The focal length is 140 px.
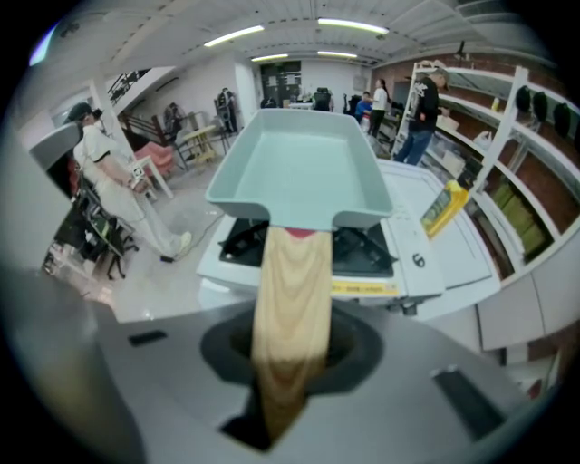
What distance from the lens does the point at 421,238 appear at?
0.166 m

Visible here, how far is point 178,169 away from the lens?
2.454 metres

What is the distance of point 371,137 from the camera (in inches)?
45.17

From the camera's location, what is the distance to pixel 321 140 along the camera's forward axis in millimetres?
172

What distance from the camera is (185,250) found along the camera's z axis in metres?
1.206

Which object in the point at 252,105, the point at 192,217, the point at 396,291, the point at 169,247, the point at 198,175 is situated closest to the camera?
the point at 396,291

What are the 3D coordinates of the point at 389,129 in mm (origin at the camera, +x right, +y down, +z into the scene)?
(2853, -3006, 3084)

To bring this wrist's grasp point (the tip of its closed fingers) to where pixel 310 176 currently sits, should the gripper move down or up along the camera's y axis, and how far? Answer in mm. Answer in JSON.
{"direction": "up", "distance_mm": 110}

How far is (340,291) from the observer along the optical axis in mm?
134

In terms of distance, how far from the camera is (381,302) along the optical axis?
0.137 meters

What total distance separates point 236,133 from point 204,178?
9.742 feet

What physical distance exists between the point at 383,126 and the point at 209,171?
5.130 m

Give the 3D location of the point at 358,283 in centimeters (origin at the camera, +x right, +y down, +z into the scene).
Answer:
(7.1, 6.2, 13.8)

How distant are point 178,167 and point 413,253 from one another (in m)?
4.197

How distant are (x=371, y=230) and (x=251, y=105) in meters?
6.709

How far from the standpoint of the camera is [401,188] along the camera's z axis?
38.9cm

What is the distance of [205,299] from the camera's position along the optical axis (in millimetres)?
184

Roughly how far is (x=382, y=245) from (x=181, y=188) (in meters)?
2.803

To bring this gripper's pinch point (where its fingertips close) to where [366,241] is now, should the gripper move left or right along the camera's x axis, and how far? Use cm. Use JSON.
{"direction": "right", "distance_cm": 9.4}

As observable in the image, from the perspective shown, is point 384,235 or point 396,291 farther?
point 384,235

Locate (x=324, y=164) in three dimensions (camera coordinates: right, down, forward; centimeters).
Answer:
(3.5, -7.6, 15.1)

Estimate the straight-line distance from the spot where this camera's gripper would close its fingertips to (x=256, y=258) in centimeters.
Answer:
6.7

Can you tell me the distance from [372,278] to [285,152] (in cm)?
18.3

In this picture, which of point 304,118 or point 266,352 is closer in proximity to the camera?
point 266,352

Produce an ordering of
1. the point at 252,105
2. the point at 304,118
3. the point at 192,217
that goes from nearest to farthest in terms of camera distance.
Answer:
the point at 304,118 < the point at 192,217 < the point at 252,105

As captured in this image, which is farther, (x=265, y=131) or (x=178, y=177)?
(x=178, y=177)

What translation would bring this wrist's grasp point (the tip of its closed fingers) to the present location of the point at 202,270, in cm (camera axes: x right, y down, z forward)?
(-11.1, 0.1, 4.3)
